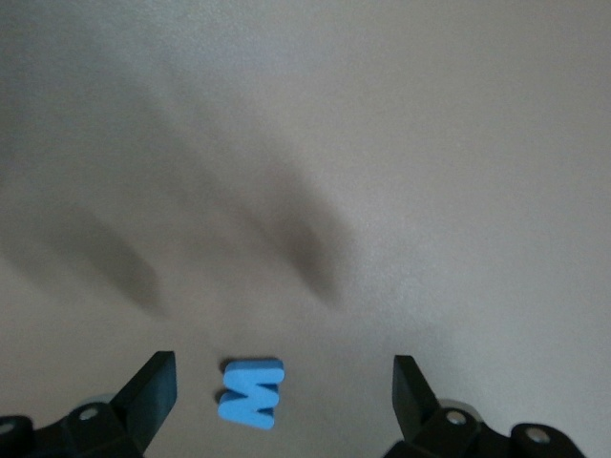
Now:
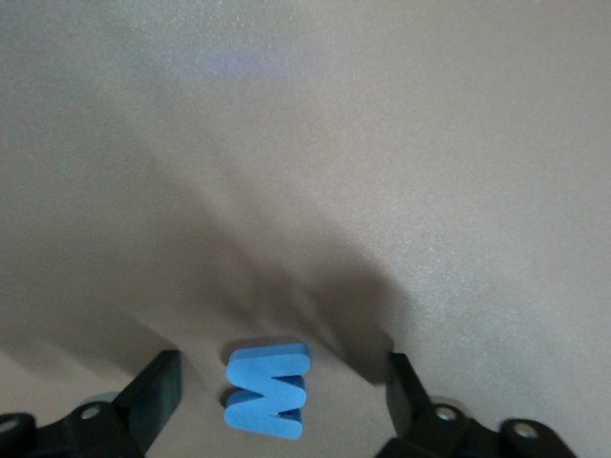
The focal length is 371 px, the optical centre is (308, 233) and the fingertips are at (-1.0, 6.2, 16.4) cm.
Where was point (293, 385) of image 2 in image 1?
[270, 390]
